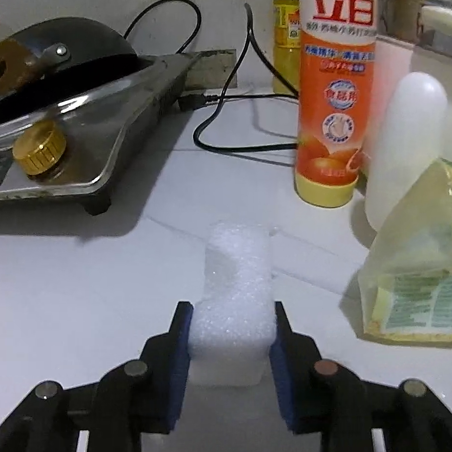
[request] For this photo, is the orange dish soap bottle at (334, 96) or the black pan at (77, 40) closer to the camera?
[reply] Should be the orange dish soap bottle.
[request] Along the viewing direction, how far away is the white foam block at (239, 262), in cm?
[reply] I'd estimate 12.2 centimeters.
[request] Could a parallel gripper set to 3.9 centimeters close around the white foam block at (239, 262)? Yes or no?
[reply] yes
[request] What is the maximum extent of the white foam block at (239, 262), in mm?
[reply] close to 71 millimeters
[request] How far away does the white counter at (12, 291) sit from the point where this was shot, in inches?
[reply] It's roughly 7.4 inches from the lens.
